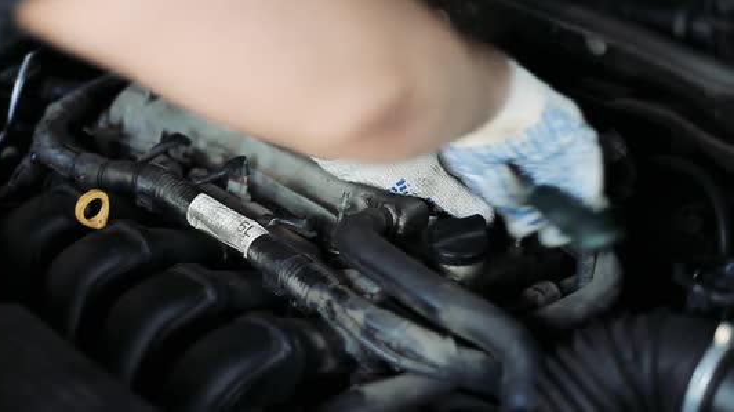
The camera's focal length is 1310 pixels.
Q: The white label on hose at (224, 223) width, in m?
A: Roughly 0.026m.
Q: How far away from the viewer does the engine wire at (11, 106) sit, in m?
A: Roughly 1.296m.
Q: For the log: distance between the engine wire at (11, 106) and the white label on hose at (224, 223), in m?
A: Roughly 0.353m.
